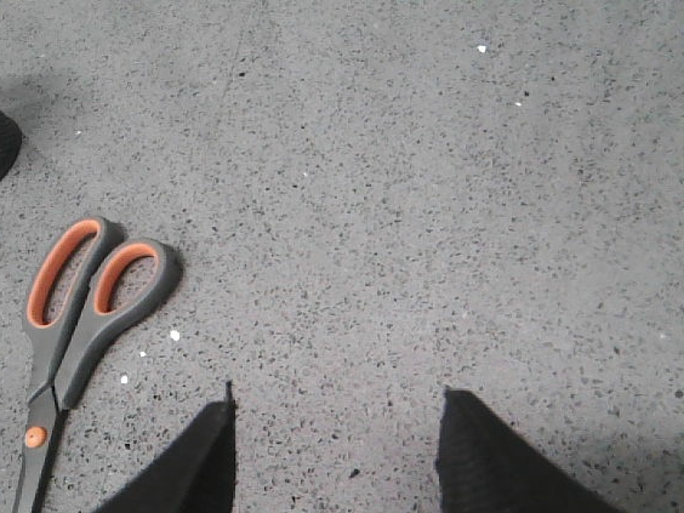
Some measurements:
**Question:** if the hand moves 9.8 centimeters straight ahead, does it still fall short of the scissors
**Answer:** Yep

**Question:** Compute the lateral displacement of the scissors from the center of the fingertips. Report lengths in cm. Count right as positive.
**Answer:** -13.0

